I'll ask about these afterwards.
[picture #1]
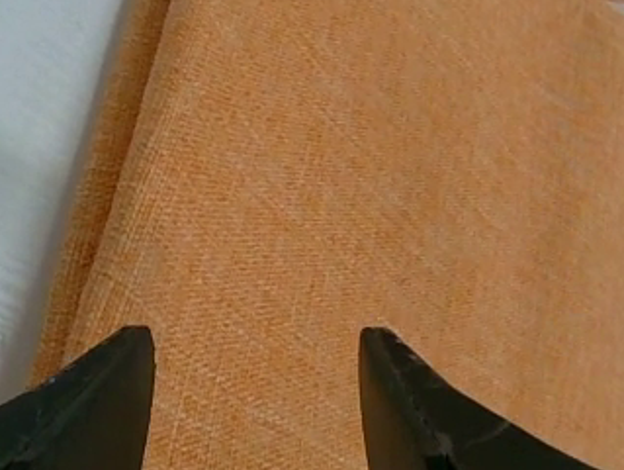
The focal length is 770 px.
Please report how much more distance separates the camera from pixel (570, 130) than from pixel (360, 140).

roughly 11.5 cm

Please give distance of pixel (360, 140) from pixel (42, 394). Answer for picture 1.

roughly 20.2 cm

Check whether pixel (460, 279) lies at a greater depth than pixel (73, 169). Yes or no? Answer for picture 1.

yes

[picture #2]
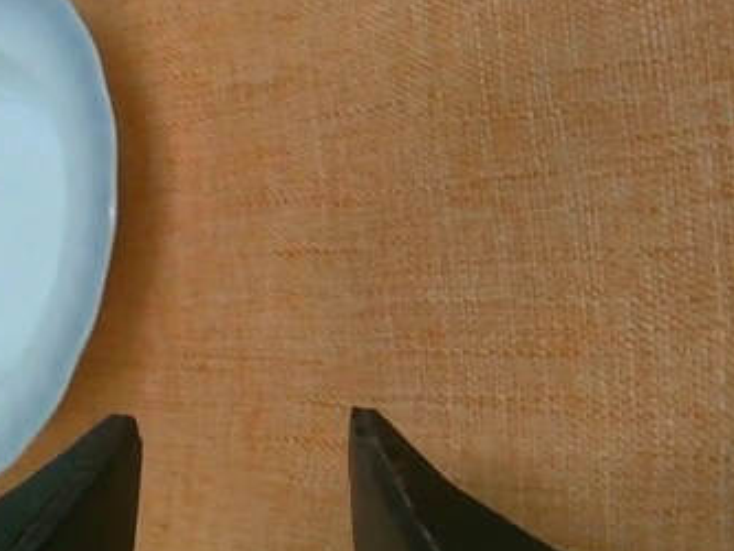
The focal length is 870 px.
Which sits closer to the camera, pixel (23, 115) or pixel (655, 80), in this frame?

pixel (655, 80)

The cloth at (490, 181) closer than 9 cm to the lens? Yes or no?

no

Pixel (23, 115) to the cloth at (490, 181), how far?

roughly 16.4 cm

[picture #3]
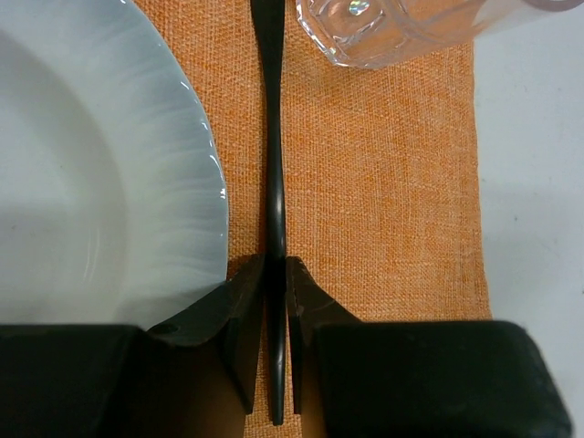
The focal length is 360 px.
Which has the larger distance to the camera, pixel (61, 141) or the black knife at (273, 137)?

the black knife at (273, 137)

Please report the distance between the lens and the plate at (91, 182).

roughly 10.8 cm

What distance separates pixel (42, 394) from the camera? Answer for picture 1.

roughly 10.4 cm

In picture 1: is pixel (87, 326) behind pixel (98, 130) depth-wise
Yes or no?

no

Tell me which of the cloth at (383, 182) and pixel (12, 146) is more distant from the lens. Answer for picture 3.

the cloth at (383, 182)

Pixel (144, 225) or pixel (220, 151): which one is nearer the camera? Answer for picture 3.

pixel (144, 225)

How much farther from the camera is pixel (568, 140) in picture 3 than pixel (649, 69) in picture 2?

10.3 cm

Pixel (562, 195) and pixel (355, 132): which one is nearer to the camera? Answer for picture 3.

pixel (355, 132)

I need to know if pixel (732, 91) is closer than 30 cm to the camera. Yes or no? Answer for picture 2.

yes

